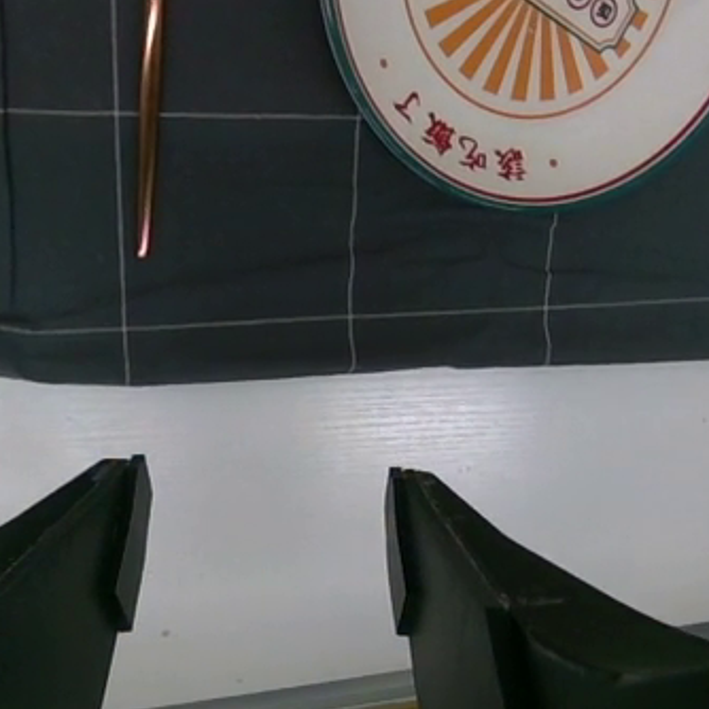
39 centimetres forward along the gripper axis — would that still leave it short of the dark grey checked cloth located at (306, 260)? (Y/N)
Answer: N
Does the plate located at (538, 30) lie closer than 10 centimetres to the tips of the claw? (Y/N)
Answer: N
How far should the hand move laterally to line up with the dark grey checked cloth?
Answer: 0.9 centimetres right
